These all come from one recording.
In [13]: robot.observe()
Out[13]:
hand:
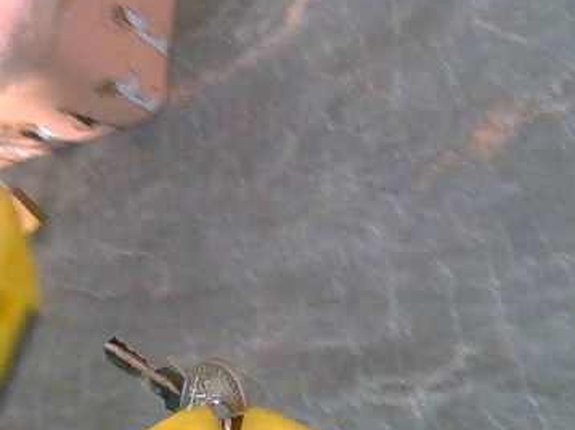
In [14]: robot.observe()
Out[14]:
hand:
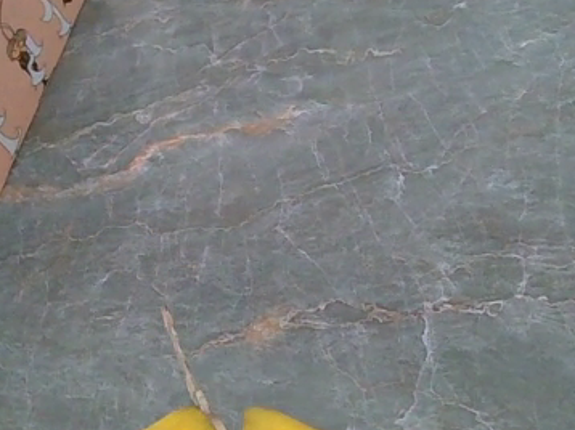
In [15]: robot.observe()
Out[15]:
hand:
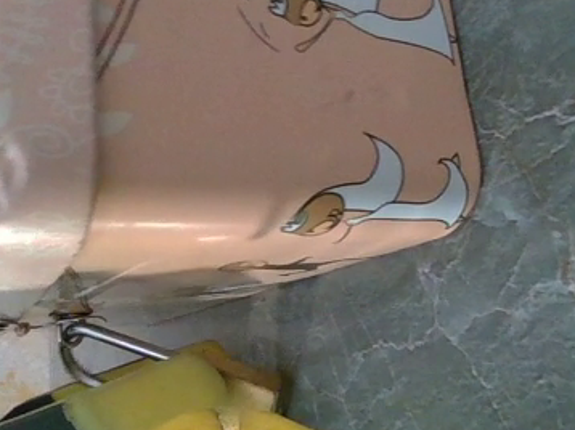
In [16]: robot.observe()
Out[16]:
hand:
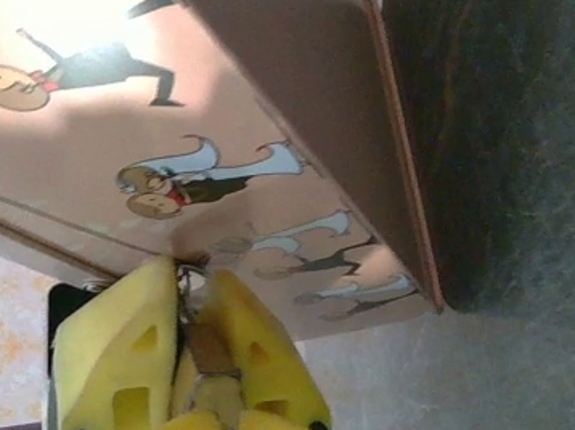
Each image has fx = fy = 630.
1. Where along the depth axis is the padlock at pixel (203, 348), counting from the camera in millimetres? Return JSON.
{"value_mm": 127}
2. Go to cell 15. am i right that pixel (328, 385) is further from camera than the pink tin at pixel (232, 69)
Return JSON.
{"value": true}
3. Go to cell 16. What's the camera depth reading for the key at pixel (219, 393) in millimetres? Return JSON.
{"value_mm": 123}
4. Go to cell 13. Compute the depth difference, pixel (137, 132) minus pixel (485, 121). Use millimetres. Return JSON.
{"value_mm": 111}
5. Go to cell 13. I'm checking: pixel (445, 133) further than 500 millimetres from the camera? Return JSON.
{"value": false}
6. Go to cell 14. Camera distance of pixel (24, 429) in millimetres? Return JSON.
{"value_mm": 253}
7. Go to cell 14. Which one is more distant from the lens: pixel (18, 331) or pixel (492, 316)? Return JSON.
{"value": "pixel (18, 331)"}
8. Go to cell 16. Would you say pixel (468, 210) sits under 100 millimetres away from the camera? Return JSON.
{"value": false}
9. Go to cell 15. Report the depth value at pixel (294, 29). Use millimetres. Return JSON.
{"value_mm": 101}
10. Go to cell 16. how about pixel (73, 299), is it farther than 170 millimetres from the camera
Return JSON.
{"value": true}
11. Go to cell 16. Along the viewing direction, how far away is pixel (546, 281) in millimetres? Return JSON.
{"value_mm": 184}
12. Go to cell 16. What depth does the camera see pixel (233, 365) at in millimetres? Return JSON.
{"value_mm": 127}
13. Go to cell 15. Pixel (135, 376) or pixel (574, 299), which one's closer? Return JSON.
{"value": "pixel (574, 299)"}
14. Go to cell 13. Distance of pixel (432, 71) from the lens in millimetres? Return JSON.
{"value_mm": 234}
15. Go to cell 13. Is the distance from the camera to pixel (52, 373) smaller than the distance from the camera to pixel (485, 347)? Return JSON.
{"value": false}
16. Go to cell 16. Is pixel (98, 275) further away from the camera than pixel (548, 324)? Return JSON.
{"value": false}
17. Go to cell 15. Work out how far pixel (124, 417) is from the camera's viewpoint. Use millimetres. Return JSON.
{"value_mm": 153}
